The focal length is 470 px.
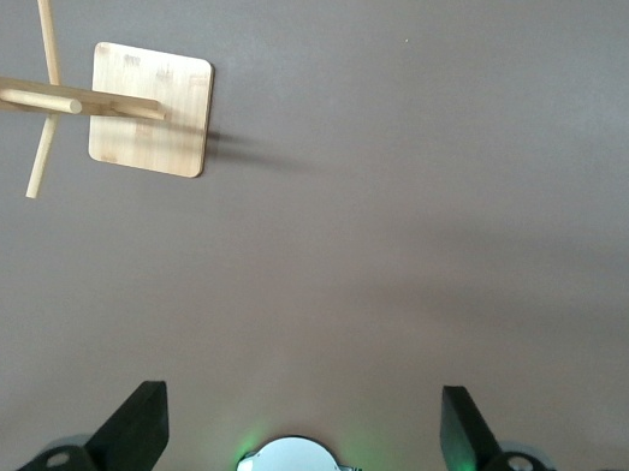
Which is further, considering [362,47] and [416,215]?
[416,215]

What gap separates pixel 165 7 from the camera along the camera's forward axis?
0.624 m

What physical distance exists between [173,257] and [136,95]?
233 millimetres

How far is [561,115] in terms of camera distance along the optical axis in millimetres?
617

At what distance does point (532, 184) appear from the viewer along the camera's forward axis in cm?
63.9

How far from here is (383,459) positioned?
0.750 meters

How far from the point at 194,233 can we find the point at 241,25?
29.5 cm

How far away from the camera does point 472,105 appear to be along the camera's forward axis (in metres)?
0.622

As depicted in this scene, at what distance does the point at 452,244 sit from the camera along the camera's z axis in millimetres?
666

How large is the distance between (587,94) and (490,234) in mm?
228

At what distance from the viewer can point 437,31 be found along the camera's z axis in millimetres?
605

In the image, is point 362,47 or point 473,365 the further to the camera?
point 473,365

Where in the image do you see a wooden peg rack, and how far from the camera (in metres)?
(90, 105), 0.472 metres

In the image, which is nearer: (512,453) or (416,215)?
(512,453)

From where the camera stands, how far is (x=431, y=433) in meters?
0.734

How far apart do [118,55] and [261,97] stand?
0.198 meters

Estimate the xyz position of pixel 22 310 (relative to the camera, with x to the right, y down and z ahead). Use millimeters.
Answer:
(-453, 117, 737)

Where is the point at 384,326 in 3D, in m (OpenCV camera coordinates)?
(0.106, 0.137, 0.700)
